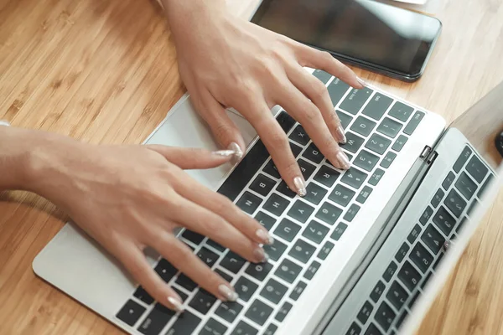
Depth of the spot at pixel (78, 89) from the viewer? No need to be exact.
The depth of the spot at pixel (78, 89) is 0.76 m.
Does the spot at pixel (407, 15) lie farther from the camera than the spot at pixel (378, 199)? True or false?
True.
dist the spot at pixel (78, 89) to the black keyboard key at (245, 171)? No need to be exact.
The direct distance between the spot at pixel (78, 89) and the black keyboard key at (245, 171) works out to 0.17 m.
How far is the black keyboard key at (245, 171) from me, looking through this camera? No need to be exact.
The black keyboard key at (245, 171) appears at a camera distance of 0.71 m.
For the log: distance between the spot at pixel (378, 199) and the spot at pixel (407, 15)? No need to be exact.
As the crow flies, the spot at pixel (378, 199) to the spot at pixel (407, 15) is 0.20 m.
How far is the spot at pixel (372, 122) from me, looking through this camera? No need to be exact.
The camera sees the spot at pixel (372, 122) at a depth of 0.74 m.
